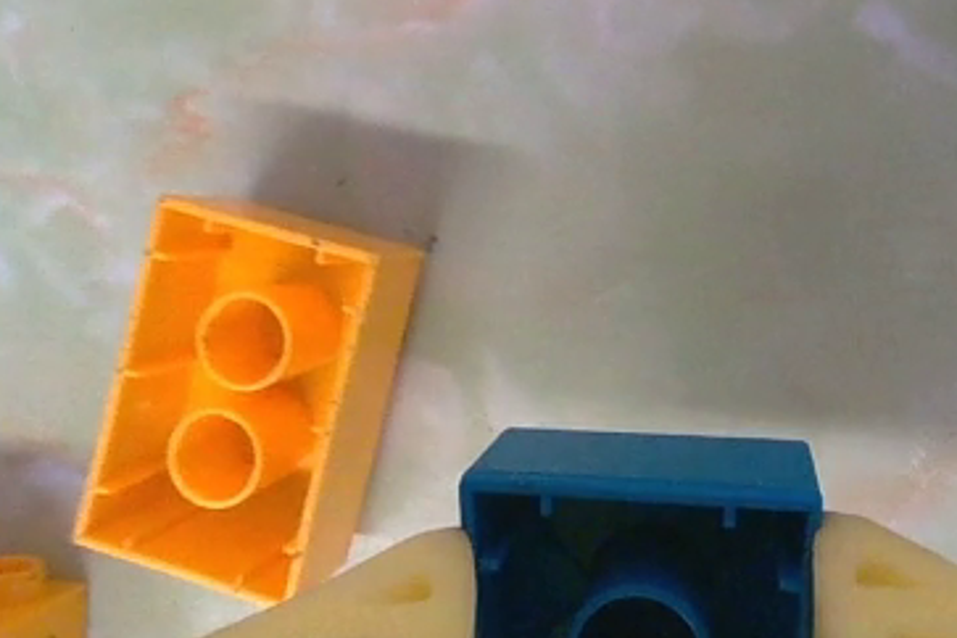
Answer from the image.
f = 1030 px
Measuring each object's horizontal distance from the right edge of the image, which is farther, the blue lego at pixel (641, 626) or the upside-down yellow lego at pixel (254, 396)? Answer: The upside-down yellow lego
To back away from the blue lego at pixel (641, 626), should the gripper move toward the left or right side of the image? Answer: Left
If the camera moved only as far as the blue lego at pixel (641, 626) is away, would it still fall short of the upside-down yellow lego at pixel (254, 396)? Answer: Yes
